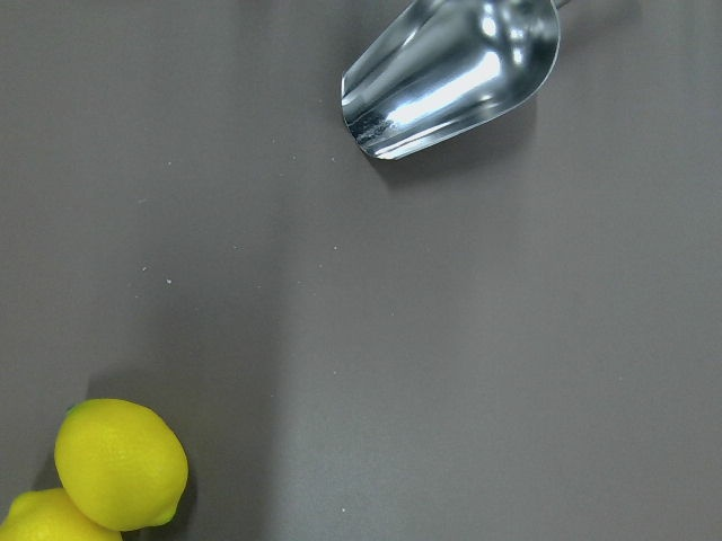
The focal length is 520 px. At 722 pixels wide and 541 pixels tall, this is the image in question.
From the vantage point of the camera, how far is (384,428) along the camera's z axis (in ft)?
1.19

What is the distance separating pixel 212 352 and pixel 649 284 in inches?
12.20

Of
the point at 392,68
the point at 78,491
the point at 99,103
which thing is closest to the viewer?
the point at 78,491

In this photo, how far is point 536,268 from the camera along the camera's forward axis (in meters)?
0.37

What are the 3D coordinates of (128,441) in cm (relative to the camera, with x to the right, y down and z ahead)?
(-14.0, 10.3, 31.1)

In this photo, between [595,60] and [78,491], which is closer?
[78,491]

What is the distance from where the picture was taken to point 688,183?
368mm

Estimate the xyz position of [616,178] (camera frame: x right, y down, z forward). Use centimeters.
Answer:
(17.9, -6.4, 36.8)

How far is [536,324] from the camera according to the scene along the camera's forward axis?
0.36 meters

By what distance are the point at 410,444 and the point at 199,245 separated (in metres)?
0.20

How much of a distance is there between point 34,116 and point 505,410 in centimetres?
39.2

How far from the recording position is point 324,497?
1.188 feet

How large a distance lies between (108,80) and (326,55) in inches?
6.12

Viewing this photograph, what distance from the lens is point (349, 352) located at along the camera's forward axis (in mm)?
365

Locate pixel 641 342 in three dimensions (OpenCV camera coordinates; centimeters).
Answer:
(19.5, 5.1, 36.5)

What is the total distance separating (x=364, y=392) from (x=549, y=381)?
0.13 meters

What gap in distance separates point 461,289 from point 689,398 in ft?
0.58

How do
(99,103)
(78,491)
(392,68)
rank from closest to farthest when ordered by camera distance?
1. (78,491)
2. (392,68)
3. (99,103)

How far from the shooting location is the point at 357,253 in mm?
366

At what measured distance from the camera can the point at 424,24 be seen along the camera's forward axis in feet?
1.12

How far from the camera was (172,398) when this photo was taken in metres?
0.36

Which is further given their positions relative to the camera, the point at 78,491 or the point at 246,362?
the point at 246,362
